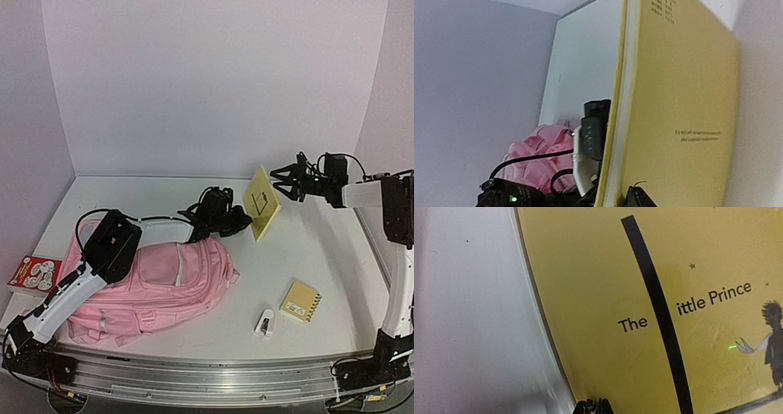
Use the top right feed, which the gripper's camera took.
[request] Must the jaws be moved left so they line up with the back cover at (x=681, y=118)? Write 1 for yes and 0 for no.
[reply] 0
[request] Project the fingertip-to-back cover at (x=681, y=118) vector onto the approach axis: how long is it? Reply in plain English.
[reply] For the fingertips to be even with the back cover at (x=681, y=118), the arm must advance 4.2 cm.
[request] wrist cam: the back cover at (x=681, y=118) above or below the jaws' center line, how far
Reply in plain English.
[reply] In the gripper's frame, the back cover at (x=681, y=118) sits relative to its pointing line, up or down, at 1.0 cm up.
